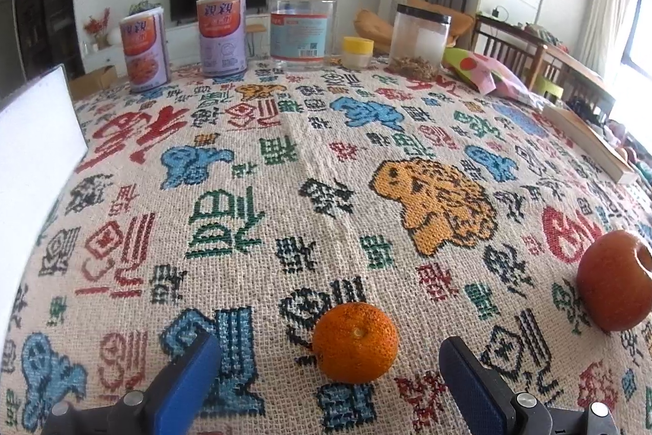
1. Suppose the picture is drawn on a screen starting at its top row. Which shows up first, the small orange mandarin near <355, 342> or the plastic jar?
[a] the small orange mandarin
[b] the plastic jar
[b] the plastic jar
2. If a sonar at the camera pinged, whose echo would come back first, the small orange mandarin near <355, 342> or the plastic jar?
[a] the plastic jar
[b] the small orange mandarin
[b] the small orange mandarin
3. If you read the image row by row starting at the bottom edge, which of the plastic jar or the small orange mandarin near <355, 342> comes up first?
[a] the small orange mandarin
[b] the plastic jar
[a] the small orange mandarin
4. If someone denied that the plastic jar is nearer the camera than the small orange mandarin near <355, 342>, would they be wrong or right?
[a] wrong
[b] right
[b] right
